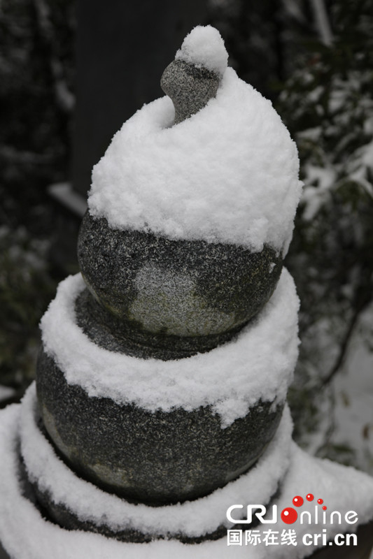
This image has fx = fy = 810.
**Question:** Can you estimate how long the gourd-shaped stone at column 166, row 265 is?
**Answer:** 367 millimetres.

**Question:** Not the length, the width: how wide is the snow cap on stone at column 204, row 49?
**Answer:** 54 millimetres.

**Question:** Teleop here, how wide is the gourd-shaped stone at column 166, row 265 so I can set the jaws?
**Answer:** 226 millimetres.

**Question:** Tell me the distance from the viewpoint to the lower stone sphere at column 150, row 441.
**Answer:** 947 millimetres.

